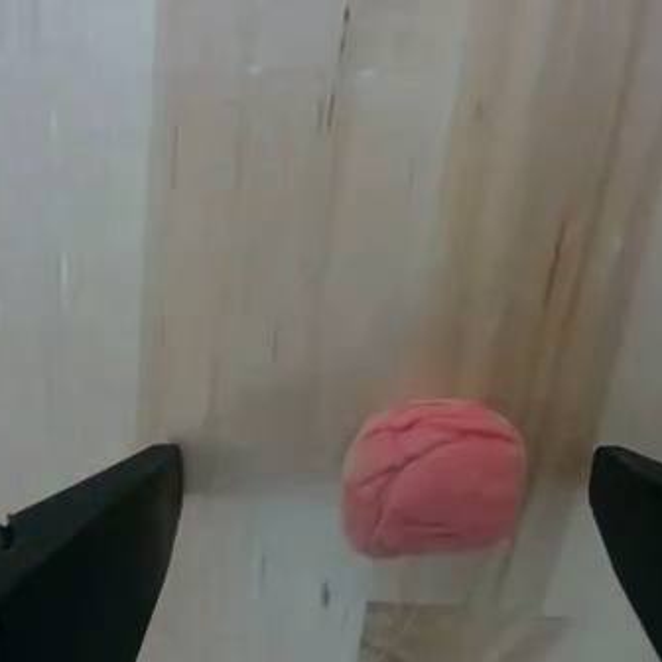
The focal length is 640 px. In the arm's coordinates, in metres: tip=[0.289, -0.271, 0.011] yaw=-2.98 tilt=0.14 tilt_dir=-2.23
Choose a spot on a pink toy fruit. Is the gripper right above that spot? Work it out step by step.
Pink toy fruit: at (434, 479)
Going straight down, the gripper lands at: (381, 453)
Error right in the image: about 0.010 m
Error up in the image: about -0.005 m
Image right, in the arm's axes = (cos(yaw), sin(yaw)) = (cos(-2.98), sin(-2.98)) = (-0.987, -0.161)
Image up, in the arm's axes = (-sin(yaw), cos(yaw)) = (0.161, -0.987)
Move = error right * image right + error up * image up = 0.010 * (-0.987, -0.161) + (-0.005) * (0.161, -0.987) = (-0.011, 0.003) m
Target = tip + move = (0.289, -0.271) + (-0.011, 0.003) = (0.278, -0.268) m
Distance to move = sqrt((-0.011)^2 + 0.003^2) = 0.011 m
Lined up (within 0.02 m)? 0.011 < 0.02, so yes
